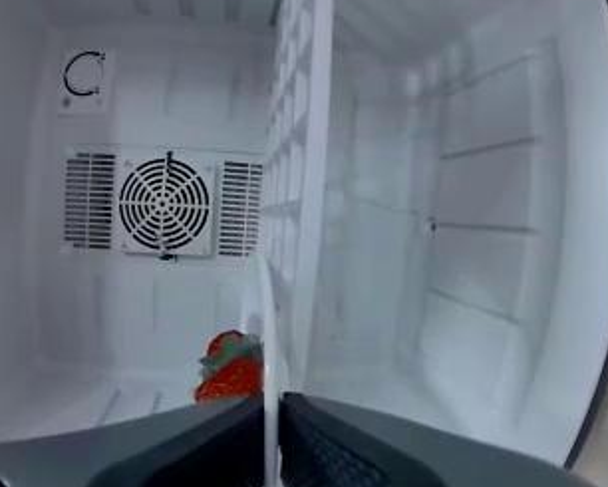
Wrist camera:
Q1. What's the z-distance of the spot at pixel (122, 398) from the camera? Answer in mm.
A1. Roughly 230 millimeters.

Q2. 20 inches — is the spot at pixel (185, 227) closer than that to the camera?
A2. yes

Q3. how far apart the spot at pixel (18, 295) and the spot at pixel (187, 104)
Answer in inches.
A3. The distance is about 9.4 inches.

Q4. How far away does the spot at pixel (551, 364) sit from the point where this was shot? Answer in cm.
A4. Its depth is about 15.8 centimeters.

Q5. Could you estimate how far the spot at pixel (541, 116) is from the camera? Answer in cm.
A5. Roughly 17.4 centimeters.

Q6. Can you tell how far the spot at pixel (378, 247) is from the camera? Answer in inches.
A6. 12.3 inches, roughly.

